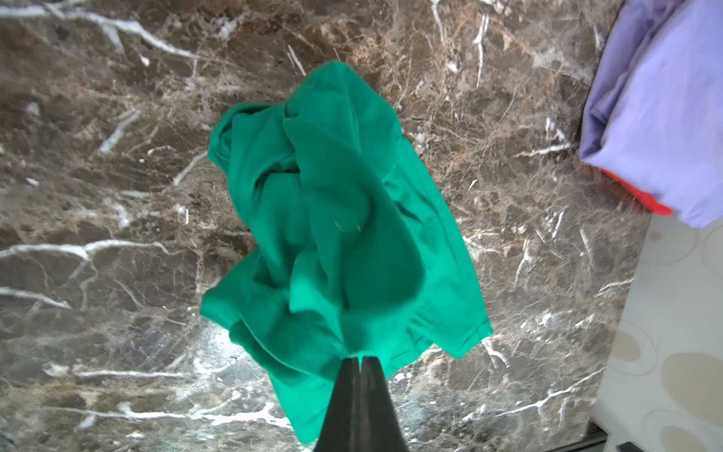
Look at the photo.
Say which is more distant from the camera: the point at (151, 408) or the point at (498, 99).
The point at (498, 99).
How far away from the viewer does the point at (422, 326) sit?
Roughly 32.0 centimeters.
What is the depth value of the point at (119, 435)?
Roughly 24.4 centimeters.
